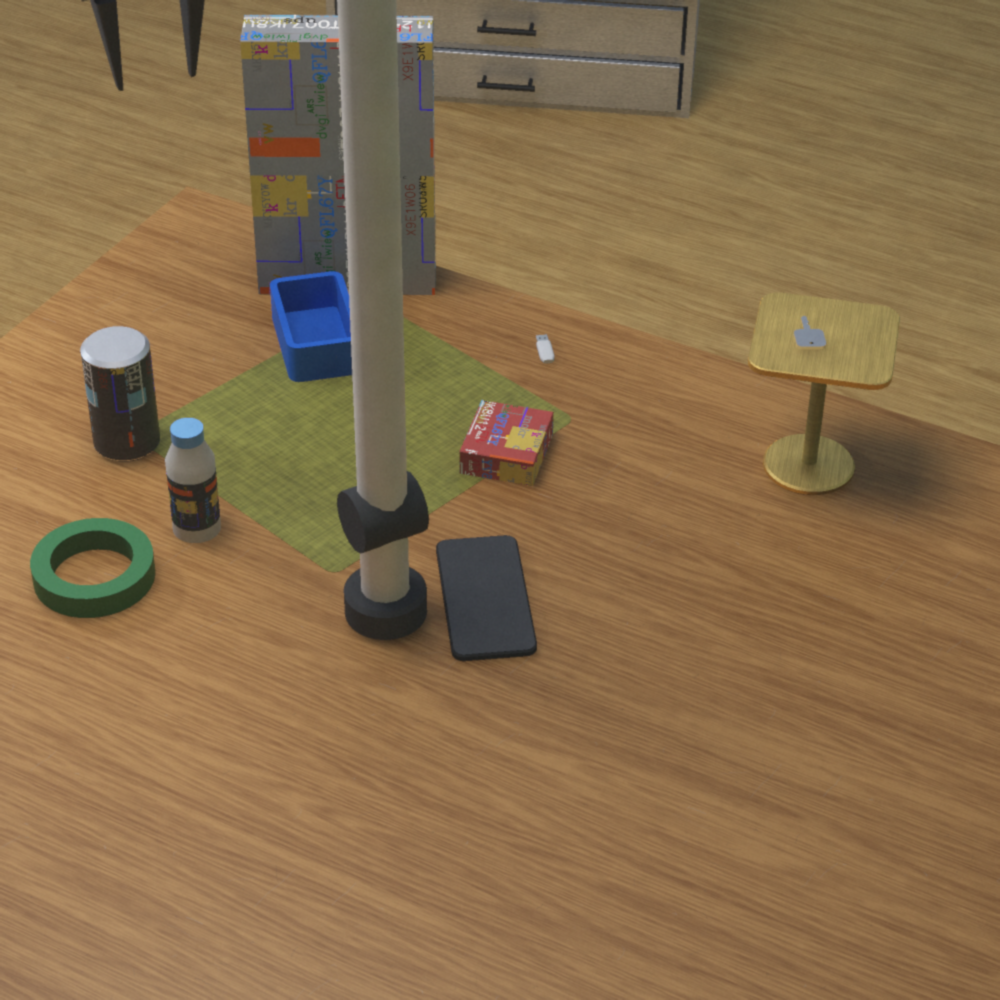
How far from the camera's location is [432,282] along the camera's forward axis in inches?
94.72

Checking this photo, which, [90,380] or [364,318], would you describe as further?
[90,380]

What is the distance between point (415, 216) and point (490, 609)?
0.523 meters

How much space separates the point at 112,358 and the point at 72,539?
7.06 inches

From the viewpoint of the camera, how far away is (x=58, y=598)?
6.604 feet

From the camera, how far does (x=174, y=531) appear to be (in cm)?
210.7

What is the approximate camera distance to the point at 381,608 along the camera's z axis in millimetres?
1984

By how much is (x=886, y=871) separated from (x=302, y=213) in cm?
96.6

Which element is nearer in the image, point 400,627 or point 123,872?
point 123,872

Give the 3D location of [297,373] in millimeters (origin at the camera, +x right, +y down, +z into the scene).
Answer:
(-208, -130, 2287)

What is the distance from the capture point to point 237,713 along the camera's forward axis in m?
1.932

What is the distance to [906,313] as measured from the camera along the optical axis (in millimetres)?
3503

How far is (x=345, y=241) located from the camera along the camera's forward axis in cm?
237.1

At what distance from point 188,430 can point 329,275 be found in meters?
0.386

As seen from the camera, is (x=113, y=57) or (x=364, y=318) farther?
(x=113, y=57)

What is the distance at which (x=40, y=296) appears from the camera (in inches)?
138.39

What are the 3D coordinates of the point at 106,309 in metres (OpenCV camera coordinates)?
(-0.423, -0.205, 2.391)
